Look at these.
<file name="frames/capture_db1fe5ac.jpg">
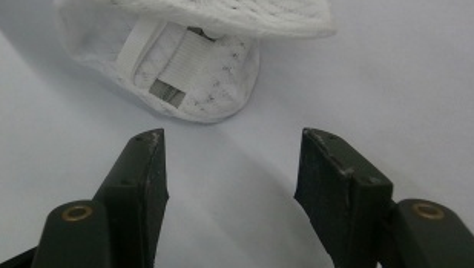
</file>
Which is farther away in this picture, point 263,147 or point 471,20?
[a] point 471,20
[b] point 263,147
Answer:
[a] point 471,20
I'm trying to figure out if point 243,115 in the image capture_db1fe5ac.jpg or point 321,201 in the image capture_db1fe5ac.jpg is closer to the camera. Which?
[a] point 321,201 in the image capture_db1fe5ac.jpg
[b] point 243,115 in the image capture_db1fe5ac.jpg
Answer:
[a] point 321,201 in the image capture_db1fe5ac.jpg
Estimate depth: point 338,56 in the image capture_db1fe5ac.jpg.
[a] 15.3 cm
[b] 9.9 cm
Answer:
[a] 15.3 cm
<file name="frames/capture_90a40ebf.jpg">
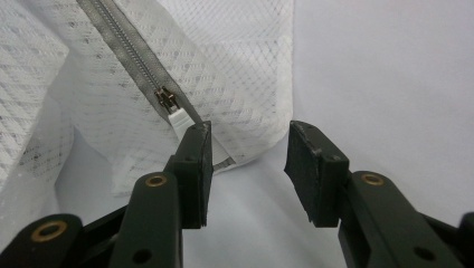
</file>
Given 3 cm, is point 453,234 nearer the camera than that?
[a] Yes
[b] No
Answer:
[b] No
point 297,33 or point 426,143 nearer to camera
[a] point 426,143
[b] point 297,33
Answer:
[a] point 426,143
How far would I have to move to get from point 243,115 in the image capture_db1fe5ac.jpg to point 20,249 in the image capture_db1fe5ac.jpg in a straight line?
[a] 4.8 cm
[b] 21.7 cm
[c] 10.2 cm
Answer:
[c] 10.2 cm
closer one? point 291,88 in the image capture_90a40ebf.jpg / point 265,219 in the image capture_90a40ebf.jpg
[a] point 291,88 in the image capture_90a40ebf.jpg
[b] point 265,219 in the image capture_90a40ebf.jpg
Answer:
[b] point 265,219 in the image capture_90a40ebf.jpg
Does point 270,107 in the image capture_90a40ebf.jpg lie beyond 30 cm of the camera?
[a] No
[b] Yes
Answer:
[a] No
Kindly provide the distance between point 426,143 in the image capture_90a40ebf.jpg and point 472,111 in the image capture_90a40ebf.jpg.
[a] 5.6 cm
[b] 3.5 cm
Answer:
[b] 3.5 cm
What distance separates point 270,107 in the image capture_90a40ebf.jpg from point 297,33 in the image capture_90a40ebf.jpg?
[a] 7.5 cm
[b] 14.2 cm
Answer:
[a] 7.5 cm
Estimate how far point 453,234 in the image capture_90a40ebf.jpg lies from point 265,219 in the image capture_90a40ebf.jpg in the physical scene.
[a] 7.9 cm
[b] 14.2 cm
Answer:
[a] 7.9 cm
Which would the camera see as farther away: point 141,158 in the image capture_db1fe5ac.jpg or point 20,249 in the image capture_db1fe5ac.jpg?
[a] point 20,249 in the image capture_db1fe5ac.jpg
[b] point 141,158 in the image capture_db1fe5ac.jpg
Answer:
[a] point 20,249 in the image capture_db1fe5ac.jpg
